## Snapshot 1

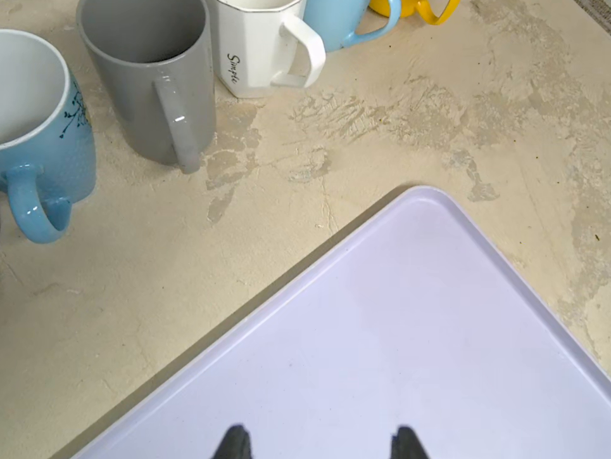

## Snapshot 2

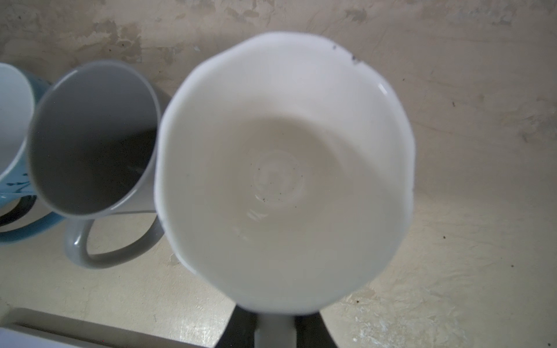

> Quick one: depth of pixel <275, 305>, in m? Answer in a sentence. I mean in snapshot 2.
Its depth is about 0.061 m.
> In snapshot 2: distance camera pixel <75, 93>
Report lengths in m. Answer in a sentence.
The depth is 0.114 m.
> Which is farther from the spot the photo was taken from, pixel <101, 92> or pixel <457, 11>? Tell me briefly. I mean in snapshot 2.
pixel <457, 11>
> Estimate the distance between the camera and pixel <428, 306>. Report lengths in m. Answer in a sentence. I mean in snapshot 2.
It's roughly 0.170 m from the lens.
